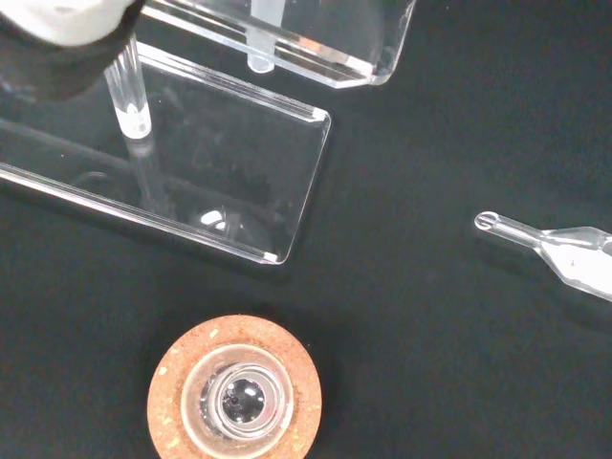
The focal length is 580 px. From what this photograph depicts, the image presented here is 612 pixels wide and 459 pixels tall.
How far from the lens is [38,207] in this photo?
0.296m

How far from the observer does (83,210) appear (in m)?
0.299

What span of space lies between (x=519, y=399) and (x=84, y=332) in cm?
22.6

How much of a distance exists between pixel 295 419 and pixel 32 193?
6.79 inches

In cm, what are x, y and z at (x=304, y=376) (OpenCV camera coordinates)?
(-0.2, 6.7, 26.9)

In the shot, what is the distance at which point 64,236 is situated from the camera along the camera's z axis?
11.60 inches

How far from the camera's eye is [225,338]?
0.878 ft

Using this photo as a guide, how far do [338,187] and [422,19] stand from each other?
12.8 cm

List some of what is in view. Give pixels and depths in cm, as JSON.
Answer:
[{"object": "small flask", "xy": [234, 403], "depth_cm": 25.5}]

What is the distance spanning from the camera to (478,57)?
36.9cm

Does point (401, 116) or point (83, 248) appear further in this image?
point (401, 116)

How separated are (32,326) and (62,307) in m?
0.015

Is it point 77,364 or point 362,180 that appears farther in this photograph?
point 362,180

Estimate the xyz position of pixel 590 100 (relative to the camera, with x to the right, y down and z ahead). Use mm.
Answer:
(179, -82, 374)

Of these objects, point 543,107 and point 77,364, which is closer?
point 77,364

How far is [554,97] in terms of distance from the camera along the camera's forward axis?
1.215ft

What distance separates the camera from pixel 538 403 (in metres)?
0.314

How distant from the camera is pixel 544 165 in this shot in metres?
0.355
